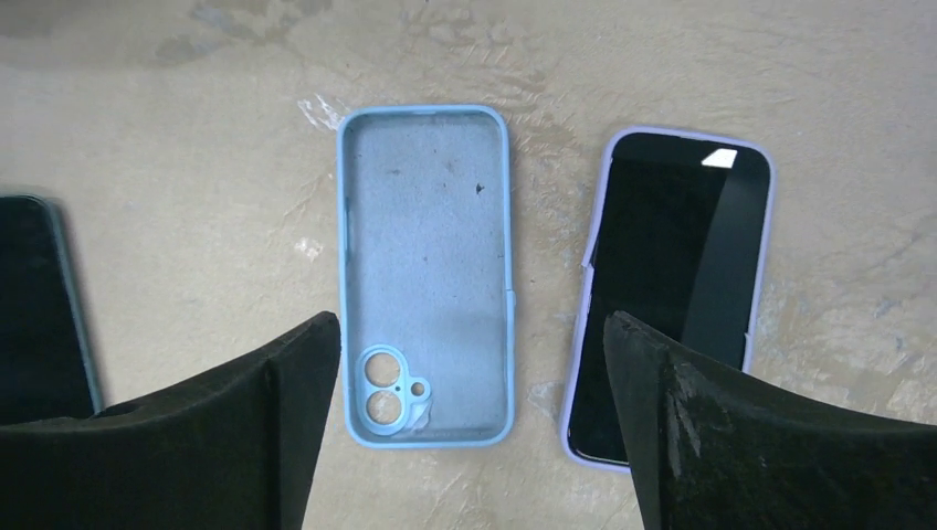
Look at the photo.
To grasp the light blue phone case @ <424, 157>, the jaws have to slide left.
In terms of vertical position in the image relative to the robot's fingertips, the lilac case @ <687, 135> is further up.
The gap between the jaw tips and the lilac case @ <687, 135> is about 133 mm.
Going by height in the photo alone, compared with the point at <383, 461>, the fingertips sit higher.
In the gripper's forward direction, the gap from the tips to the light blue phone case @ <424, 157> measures 96 mm.
